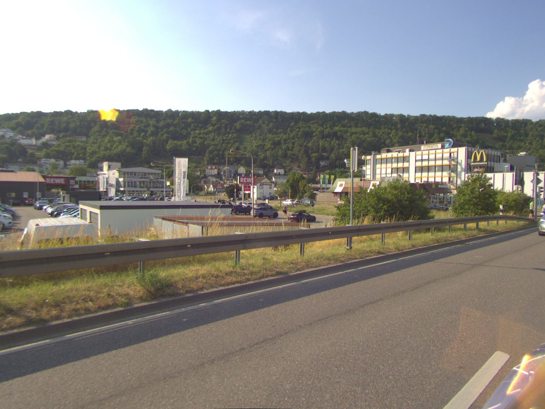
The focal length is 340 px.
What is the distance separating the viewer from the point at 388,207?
1668cm

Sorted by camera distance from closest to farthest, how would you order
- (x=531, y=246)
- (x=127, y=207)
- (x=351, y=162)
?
(x=351, y=162), (x=531, y=246), (x=127, y=207)

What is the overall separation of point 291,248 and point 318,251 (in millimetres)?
1305

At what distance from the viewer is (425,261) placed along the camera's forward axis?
8.64m

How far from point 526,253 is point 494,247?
4.03 feet

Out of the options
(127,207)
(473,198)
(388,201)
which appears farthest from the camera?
(473,198)

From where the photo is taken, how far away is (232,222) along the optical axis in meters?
14.6

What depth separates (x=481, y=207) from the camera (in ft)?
99.0

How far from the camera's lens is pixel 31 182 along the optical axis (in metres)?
73.7

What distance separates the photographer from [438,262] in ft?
27.9

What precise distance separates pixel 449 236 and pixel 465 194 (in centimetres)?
2049

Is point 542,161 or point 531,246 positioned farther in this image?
point 542,161

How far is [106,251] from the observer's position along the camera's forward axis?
4.64 m

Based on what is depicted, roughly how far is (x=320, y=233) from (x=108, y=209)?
14968 mm

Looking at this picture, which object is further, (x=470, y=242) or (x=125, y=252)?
(x=470, y=242)

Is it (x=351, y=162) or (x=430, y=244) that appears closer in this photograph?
(x=351, y=162)

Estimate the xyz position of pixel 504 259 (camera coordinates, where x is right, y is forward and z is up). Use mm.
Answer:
(6038, 9233, -1384)

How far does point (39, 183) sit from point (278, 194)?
180ft

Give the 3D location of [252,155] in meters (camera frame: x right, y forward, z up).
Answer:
(-1.23, 20.80, 2.93)

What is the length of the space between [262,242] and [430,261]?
4692 mm

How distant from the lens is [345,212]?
1811cm

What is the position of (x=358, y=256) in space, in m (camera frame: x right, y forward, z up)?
(2.08, 8.43, -1.21)

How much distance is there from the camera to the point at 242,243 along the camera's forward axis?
20.9 feet
